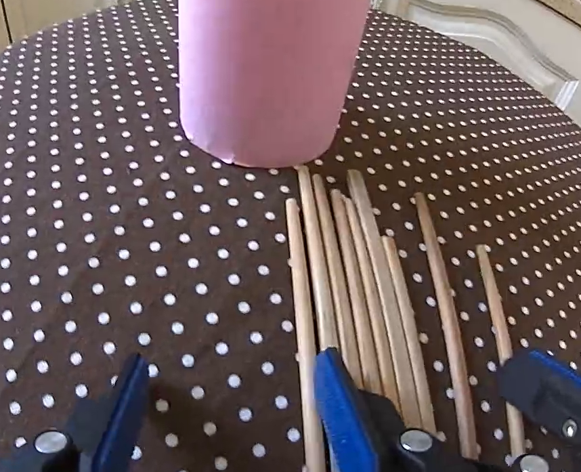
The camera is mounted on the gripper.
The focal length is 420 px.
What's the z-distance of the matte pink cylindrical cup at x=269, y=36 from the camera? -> 13.9 cm
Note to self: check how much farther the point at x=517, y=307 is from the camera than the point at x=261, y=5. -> 3.9 cm
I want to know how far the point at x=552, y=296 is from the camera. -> 17.7 cm
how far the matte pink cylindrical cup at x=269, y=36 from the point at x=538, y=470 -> 15.2 cm
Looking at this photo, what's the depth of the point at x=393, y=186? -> 19.7 cm
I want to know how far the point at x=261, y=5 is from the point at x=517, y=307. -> 16.1 cm
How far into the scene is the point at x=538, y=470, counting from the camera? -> 6.7 cm
